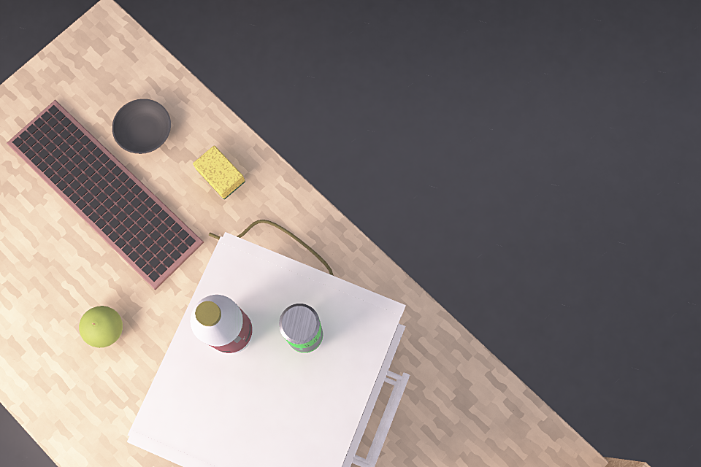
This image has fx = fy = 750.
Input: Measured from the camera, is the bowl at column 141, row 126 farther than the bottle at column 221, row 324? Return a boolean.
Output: true
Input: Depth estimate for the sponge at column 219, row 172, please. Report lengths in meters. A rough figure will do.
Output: 1.5
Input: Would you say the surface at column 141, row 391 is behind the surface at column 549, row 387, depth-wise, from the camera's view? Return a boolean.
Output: false
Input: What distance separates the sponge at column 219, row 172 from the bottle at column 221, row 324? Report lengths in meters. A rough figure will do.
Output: 0.6
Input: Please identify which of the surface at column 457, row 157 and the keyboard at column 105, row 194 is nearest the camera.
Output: keyboard at column 105, row 194
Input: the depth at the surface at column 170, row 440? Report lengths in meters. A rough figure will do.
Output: 1.1
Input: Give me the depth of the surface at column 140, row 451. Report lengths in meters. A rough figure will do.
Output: 1.4
